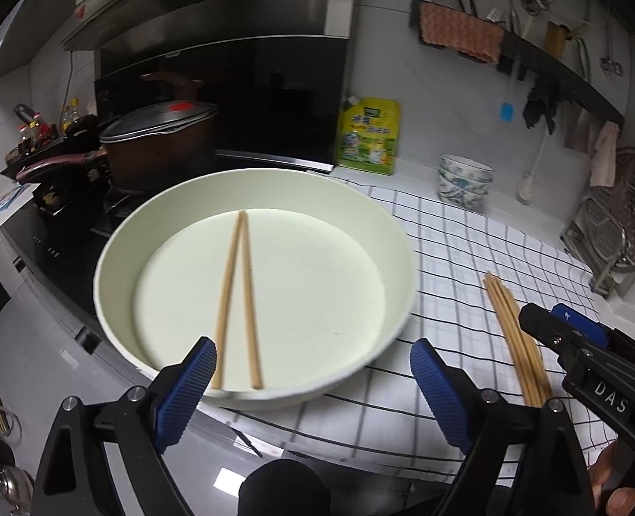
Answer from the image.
Query: How far does the camera sit from the point at (172, 269)?
Result: Approximately 10.0 inches.
Query: Give me the range from the camera to the point at (234, 154).
Result: Approximately 23.2 inches.
Query: I need to know: is the point at (372, 324) nearer the camera than the point at (160, 399) is? (Y/N)
Result: N.
Query: How much more remote from the camera is the point at (103, 396) than the point at (141, 190)?
Result: Approximately 16.4 inches.
Query: Between the point at (372, 324) and the point at (141, 190), what's the distance?
Result: Approximately 13.3 inches.
Query: distance camera the point at (130, 101)
Result: Approximately 21.5 inches.
